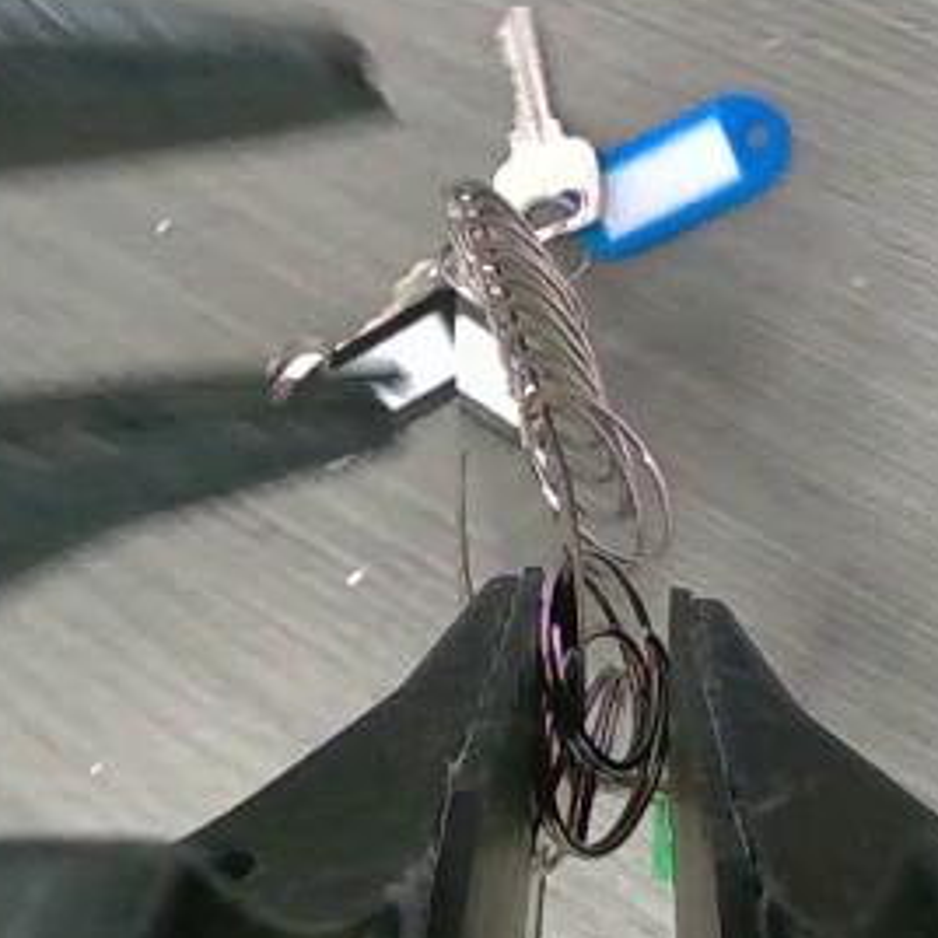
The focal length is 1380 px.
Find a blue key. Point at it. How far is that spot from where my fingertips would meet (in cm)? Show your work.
Where the fingertips would meet: at (602, 619), depth ~ 14.9 cm
Blue key: at (712, 159), depth ~ 27.0 cm
Forward = object depth - fingertip depth = 27.0 - 14.9 = 12.1 cm
Right of the fingertips ~ 1.9 cm
Down from the fingertips ~ -7.6 cm
Distance = sqrt(forward**2 + right**2 + down**2) = sqrt(12.1**2 + 1.9**2 + (-7.6)**2) = 14.4 cm
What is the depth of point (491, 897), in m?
0.084
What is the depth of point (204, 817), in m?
0.298
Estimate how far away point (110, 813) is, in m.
0.306
